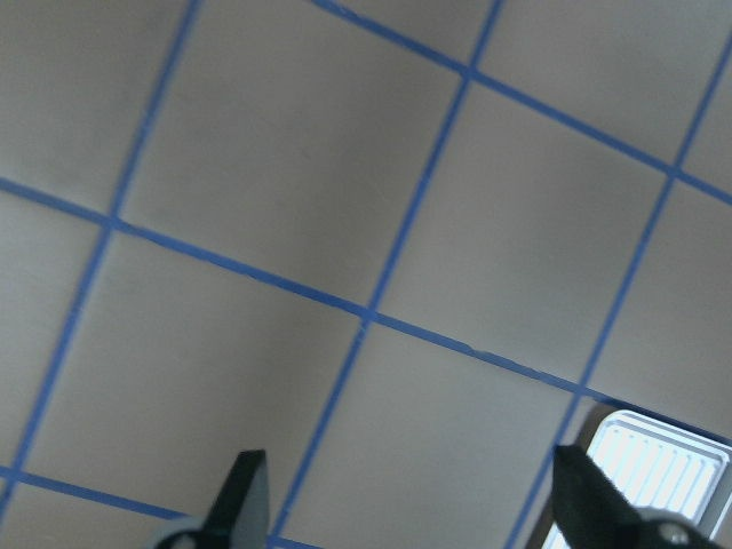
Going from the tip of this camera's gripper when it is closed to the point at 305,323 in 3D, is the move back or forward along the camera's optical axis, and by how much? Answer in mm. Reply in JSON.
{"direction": "forward", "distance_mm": 321}

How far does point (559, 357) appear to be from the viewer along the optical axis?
20.89 inches

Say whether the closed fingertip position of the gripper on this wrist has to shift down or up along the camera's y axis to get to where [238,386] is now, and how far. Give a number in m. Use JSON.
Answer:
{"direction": "down", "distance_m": 0.043}

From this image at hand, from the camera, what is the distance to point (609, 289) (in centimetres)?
52.7

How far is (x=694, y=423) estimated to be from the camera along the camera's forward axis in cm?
56.7

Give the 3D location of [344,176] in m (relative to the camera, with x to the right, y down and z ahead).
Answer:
(-0.021, -0.086, 0.465)

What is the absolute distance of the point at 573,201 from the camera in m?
0.506

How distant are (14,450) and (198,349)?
179mm

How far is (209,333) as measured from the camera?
1.541 feet

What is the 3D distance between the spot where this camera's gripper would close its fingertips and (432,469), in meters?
0.398

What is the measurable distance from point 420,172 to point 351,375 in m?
0.197

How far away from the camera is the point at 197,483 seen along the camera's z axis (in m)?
0.492

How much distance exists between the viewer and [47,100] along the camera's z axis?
417 mm

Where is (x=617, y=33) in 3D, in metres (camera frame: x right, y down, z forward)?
(0.226, -0.219, 0.481)

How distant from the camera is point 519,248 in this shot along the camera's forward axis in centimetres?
50.5

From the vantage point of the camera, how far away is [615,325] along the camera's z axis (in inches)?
21.03

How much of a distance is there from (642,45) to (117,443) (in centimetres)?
59.7

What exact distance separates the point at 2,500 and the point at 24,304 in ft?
0.574

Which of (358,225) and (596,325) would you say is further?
(596,325)

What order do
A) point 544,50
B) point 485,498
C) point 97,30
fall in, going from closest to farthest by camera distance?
point 97,30, point 544,50, point 485,498

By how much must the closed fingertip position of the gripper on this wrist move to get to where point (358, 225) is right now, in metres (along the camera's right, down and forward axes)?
(-0.020, -0.101, 0.315)

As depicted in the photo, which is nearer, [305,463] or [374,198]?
[374,198]

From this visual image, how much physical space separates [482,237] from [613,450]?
25.4 cm

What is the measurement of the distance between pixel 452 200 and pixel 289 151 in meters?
0.152

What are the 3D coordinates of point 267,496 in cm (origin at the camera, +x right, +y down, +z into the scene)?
(-2.8, 6.3, 15.0)

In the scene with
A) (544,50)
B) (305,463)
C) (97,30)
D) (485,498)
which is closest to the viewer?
(97,30)

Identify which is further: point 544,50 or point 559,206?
point 559,206
